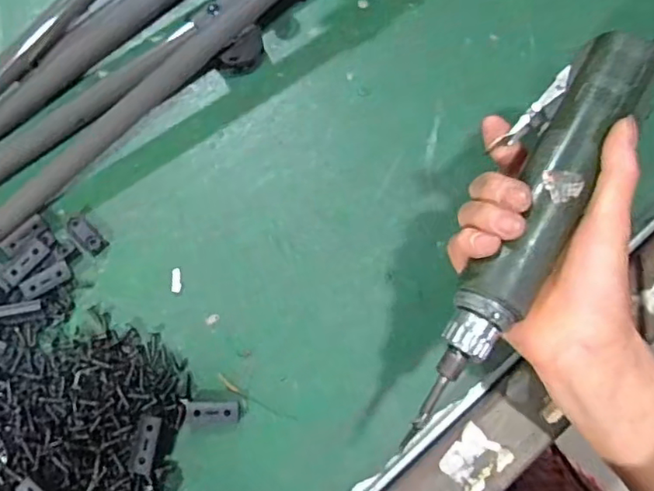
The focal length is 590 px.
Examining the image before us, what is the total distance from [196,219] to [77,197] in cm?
9.2

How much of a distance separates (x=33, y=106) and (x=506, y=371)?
0.398 meters

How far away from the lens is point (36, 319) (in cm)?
41.2

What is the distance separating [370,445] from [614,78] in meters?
0.265

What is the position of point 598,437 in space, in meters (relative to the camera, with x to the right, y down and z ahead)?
(0.153, 0.109, 0.333)

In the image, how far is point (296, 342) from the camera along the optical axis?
403 millimetres

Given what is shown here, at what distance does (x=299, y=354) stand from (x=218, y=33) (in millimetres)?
245

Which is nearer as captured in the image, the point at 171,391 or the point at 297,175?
the point at 171,391

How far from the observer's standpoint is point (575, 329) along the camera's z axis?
311 mm

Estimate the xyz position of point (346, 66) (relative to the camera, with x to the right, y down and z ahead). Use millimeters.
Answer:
(16, -142, 466)

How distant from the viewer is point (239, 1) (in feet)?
1.433

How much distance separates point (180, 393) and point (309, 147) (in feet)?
0.659

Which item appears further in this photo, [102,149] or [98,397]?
[102,149]

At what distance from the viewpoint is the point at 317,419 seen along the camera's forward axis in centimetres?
38.8

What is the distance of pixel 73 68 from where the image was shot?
461 mm

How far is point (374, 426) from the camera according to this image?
0.384 meters

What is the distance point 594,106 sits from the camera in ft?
1.080

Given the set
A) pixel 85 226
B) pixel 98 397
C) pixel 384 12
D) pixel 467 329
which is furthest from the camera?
pixel 384 12

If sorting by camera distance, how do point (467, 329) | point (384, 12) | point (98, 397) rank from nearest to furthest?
point (467, 329), point (98, 397), point (384, 12)

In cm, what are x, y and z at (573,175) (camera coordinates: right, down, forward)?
(13.2, -3.8, 31.6)

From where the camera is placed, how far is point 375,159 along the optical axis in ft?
1.460

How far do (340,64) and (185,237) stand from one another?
0.600 ft

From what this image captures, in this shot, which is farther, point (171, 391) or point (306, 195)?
point (306, 195)
